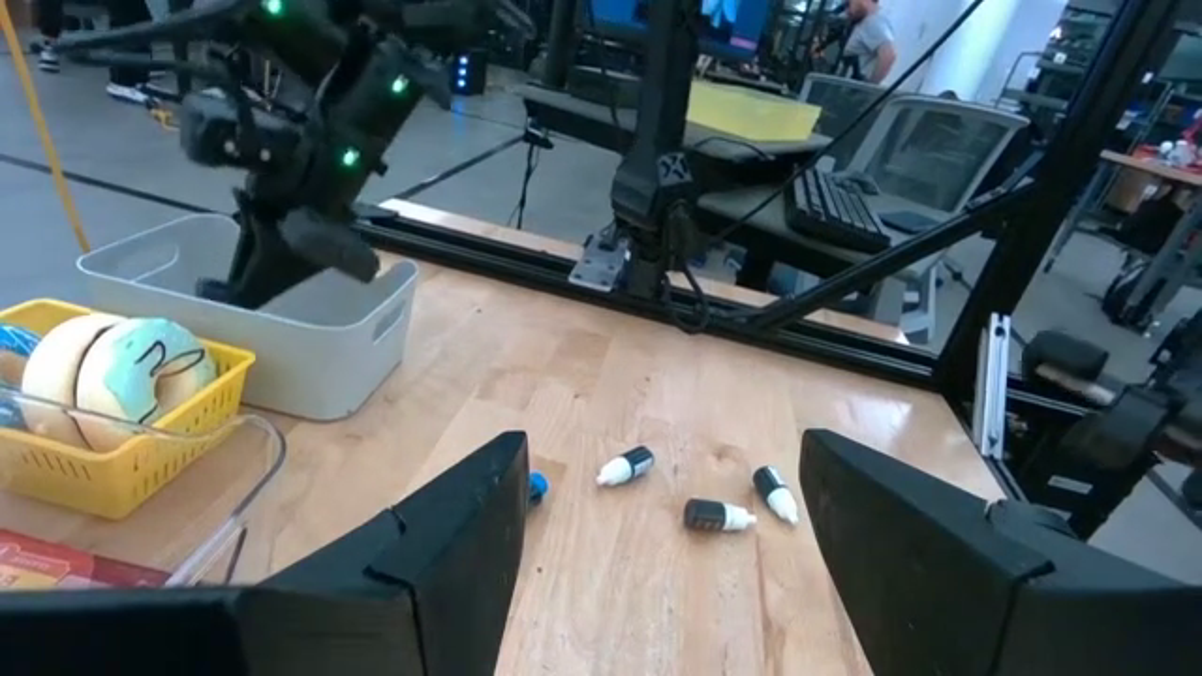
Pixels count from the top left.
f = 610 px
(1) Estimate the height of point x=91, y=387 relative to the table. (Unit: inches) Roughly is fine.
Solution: 3 in
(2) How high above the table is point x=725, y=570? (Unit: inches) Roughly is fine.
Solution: 0 in
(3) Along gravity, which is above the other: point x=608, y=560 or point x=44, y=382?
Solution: point x=44, y=382
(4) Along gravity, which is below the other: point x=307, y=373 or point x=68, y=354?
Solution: point x=307, y=373
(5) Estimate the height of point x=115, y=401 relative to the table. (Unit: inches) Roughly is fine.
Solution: 3 in
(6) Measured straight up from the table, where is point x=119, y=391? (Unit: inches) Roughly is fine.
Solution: 3 in
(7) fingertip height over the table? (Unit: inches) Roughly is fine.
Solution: 9 in
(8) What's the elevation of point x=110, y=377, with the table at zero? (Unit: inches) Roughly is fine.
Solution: 3 in
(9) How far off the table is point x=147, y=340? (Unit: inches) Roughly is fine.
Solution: 3 in
